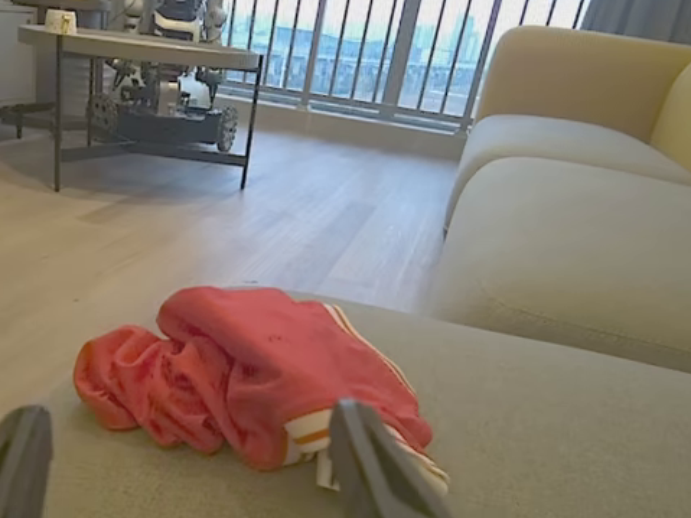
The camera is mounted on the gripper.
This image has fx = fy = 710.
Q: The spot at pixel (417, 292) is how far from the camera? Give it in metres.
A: 1.9 m
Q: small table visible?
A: Yes
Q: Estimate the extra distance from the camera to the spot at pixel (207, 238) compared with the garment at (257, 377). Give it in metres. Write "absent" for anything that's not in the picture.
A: 1.7 m
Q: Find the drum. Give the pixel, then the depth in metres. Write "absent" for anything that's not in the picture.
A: absent
